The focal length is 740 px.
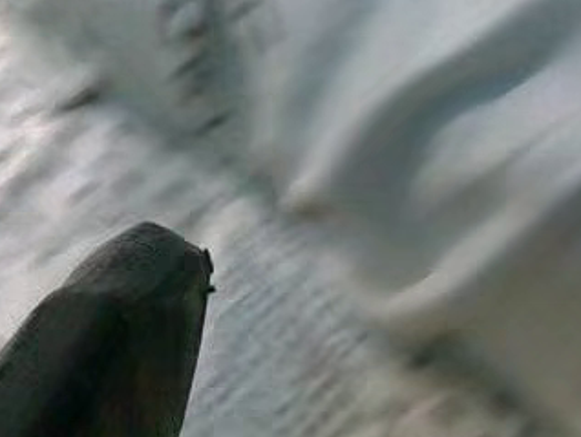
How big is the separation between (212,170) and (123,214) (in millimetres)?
34

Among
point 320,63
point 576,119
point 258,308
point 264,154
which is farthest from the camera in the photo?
point 258,308

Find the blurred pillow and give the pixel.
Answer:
(536, 39)

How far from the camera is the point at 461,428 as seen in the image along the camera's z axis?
0.193 meters

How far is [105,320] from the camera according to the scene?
7.4 centimetres

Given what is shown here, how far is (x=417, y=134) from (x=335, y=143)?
0.023 metres

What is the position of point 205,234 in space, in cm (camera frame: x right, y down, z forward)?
(-2.6, 0.5, 23.7)

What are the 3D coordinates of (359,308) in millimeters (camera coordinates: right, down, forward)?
(21, 27, 220)

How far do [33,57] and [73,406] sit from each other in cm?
25.2

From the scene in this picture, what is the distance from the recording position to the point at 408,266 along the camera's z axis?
0.544 ft

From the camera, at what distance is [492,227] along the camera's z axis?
0.450 ft

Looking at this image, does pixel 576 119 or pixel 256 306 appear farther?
pixel 256 306

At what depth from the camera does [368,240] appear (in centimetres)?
17.0

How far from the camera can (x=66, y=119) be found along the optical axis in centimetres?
27.0

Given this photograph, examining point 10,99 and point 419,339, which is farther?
point 10,99

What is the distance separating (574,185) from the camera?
12.3cm

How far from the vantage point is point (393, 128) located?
0.151 metres

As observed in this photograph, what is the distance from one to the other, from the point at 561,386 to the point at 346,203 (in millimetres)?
64
